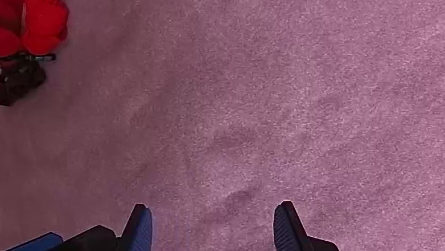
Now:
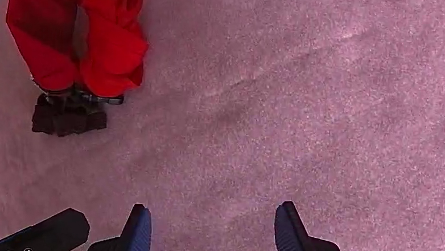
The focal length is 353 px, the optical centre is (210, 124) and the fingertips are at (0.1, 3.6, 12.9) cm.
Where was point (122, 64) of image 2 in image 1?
[50, 27]
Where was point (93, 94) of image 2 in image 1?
[31, 54]
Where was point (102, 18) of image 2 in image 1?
out of view
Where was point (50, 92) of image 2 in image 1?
[2, 61]
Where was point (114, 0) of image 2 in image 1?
out of view
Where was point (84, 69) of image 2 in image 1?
[24, 37]
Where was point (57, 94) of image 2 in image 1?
[7, 62]
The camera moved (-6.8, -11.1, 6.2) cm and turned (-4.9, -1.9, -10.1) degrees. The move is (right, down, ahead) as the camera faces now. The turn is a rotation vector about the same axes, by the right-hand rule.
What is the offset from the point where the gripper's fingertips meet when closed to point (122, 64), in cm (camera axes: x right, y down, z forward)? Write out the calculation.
Same point in image 1: (50, 27)
Lens distortion: too large to triangulate
Depth ≈ 26.5 cm
Right of the camera ≈ -6.9 cm
Down from the camera ≈ -4.7 cm
Offset = (right, down, depth) - fingertips = (-6.9, -4.7, 26.5) - (0.1, 3.6, 12.9) = (-7.0, -8.3, 13.6) cm
Between the fingers? no
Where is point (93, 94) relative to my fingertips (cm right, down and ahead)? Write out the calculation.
Same point in image 1: (31, 54)
Lens distortion: too large to triangulate
Depth ≈ 28.8 cm
Right of the camera ≈ -10.0 cm
Down from the camera ≈ -2.6 cm
Offset = (right, down, depth) - fingertips = (-10.0, -2.6, 28.8) - (0.1, 3.6, 12.9) = (-10.1, -6.2, 15.9) cm
Between the fingers? no
